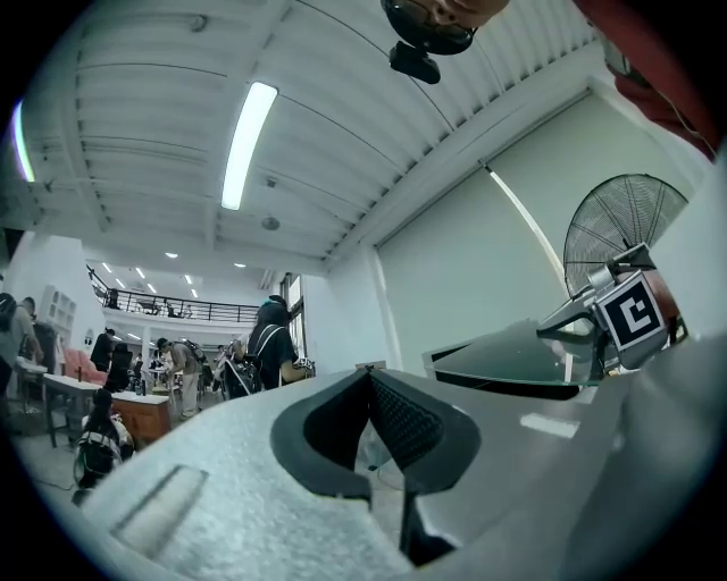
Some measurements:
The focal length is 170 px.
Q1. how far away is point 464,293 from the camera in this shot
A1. 153.2 cm.

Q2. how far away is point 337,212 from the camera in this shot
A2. 224.8 cm.

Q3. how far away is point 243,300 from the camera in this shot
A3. 468.4 cm.

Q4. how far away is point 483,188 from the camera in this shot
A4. 143.3 cm.

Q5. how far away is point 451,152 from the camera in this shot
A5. 141.0 cm.

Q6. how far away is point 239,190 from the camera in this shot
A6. 121.6 cm.

